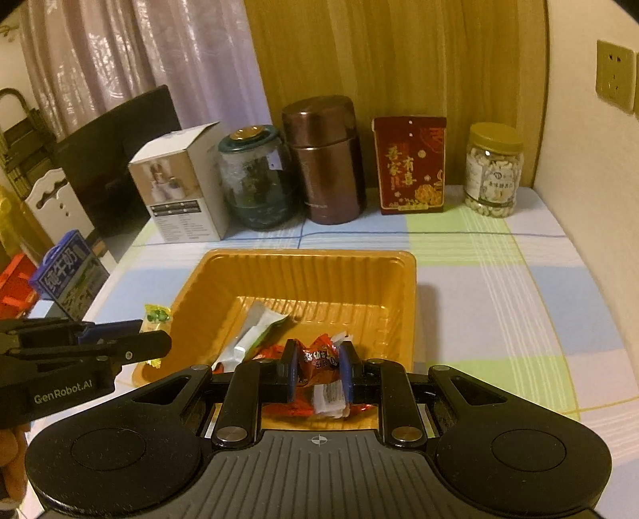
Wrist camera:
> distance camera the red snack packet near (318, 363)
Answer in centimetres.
About 13.4 cm
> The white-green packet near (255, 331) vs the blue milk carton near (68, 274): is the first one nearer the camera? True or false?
True
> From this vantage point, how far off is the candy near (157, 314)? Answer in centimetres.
About 19.5 cm
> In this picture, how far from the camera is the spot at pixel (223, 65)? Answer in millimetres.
About 1070 mm
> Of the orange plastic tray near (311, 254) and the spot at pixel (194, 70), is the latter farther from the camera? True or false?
True
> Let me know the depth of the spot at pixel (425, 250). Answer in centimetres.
About 41.2 cm
